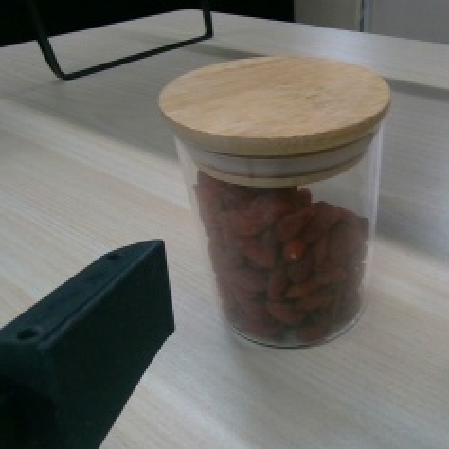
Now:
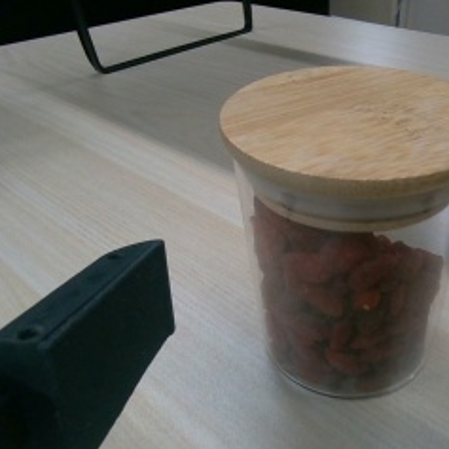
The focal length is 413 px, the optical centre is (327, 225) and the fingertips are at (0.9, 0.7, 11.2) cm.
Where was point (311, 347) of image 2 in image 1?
[253, 300]
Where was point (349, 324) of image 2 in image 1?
[282, 275]
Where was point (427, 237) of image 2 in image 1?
[346, 197]
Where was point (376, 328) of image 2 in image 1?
[305, 277]
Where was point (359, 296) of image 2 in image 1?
[286, 246]
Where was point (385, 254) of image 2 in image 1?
[304, 207]
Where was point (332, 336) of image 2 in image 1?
[269, 287]
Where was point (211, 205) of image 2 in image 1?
[171, 195]
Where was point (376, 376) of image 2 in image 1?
[313, 324]
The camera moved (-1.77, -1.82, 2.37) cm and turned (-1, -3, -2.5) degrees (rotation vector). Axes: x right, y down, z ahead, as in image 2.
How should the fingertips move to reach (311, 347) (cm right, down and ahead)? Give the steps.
Same point in image 1: (253, 300)
Lens distortion: small
Without the rotation = (253, 300) rotated by (1, 3, 2.5) degrees = (272, 289)
Parallax in y = 289 − 347 = -58 px
Pixels from centre = 289 − 225 = 64 px
Depth = (focal length × move down − pixels from centre × move ahead) / parallax = (413 × (-1.82) − 64 × 2.37) / (-58) = (-751.66 − 151.68) / (-58) = -903.34 / (-58) = 15.6 cm
Right of the camera = (x − centre x) × depth / focal length = (311 − 327) × 15.6 / 413 = -0.6 cm
Down from the camera = (y − centre y) × depth / focal length = (347 − 225) × 15.6 / 413 = 4.6 cm
Offset = (right, down, depth) − fingertips = (-0.6, 4.6, 15.6) − (0.9, 0.7, 11.2) = (-1.5, 3.9, 4.4) cm
If I closed now, would that point be between the fingertips? no
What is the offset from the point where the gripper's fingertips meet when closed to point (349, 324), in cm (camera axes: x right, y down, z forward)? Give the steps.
Same point in image 1: (282, 275)
Lens distortion: small
Without the rotation = (282, 275) rotated by (1, 3, 2.5) degrees = (302, 266)
Parallax in y = 266 − 324 = -58 px
Pixels from centre = 266 − 225 = 41 px
Depth = (focal length × move down − pixels from centre × move ahead) / parallax = (413 × (-1.82) − 41 × 2.37) / (-58) = (-751.66 − 97.17) / (-58) = -848.83 / (-58) = 14.6 cm
Right of the camera = (x − centre x) × depth / focal length = (349 − 327) × 14.6 / 413 = 0.8 cm
Down from the camera = (y − centre y) × depth / focal length = (324 − 225) × 14.6 / 413 = 3.5 cm
Offset = (right, down, depth) − fingertips = (0.8, 3.5, 14.6) − (0.9, 0.7, 11.2) = (-0.1, 2.8, 3.4) cm
If I closed now, would that point be between the fingertips? no
